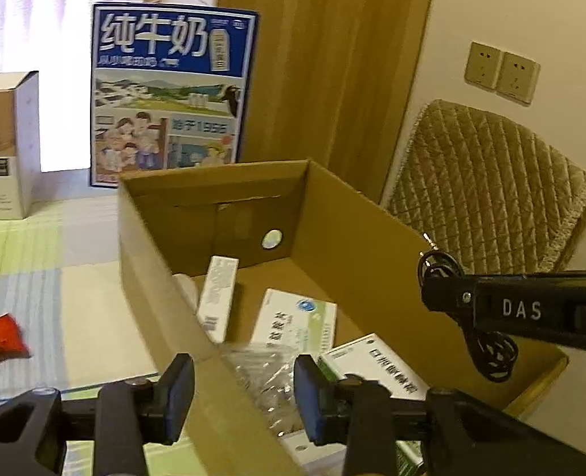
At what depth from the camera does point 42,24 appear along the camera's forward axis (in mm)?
1039

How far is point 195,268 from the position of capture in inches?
17.00

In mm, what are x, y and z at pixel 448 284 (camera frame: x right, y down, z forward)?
(71, 20, 183)

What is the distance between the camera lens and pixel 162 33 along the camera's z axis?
48.1 cm

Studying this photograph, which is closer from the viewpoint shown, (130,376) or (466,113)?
(130,376)

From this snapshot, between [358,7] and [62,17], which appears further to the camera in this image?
[62,17]

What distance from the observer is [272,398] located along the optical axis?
29.4 cm

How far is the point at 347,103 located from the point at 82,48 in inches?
35.24

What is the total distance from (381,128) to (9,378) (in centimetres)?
85.9

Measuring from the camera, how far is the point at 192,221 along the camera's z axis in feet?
1.319

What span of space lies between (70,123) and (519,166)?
1.287 m

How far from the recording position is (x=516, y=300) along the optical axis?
0.131 m

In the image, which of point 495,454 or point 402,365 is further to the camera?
point 402,365

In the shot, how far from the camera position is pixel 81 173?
60.7cm

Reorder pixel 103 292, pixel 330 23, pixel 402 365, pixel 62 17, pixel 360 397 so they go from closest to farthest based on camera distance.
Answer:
pixel 360 397 < pixel 402 365 < pixel 103 292 < pixel 330 23 < pixel 62 17

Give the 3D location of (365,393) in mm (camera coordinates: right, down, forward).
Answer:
(18, 36, 95)

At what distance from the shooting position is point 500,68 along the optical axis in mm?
710

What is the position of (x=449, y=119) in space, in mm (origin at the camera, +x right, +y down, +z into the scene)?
(311, -235, 781)

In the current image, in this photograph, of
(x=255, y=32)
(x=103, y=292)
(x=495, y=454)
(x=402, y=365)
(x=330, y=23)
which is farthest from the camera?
(x=330, y=23)

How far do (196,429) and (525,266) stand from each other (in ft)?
1.997

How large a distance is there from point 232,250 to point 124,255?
124mm

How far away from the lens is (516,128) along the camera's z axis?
0.666m

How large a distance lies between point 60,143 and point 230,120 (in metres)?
0.986
